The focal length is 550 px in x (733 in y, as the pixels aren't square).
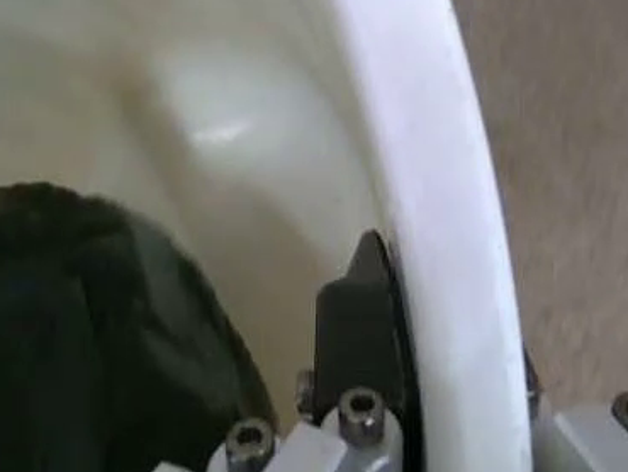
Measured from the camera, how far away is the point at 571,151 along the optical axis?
1.286 ft

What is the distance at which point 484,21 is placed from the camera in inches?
16.15

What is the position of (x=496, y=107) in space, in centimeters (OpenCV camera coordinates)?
(13.4, -7.1, 40.6)

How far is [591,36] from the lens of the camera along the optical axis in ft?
1.279

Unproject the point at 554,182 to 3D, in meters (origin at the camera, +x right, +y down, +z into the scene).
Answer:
(0.173, -0.029, 0.395)

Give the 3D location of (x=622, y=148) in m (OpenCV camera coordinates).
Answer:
(0.217, -0.046, 0.383)

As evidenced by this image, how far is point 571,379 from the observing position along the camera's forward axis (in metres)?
0.390

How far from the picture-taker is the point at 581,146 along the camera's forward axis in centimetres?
39.0

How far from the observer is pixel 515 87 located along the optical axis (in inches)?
15.87

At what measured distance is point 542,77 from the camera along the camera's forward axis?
0.398m

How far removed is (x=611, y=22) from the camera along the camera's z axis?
386 mm

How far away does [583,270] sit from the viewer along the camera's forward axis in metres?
0.389
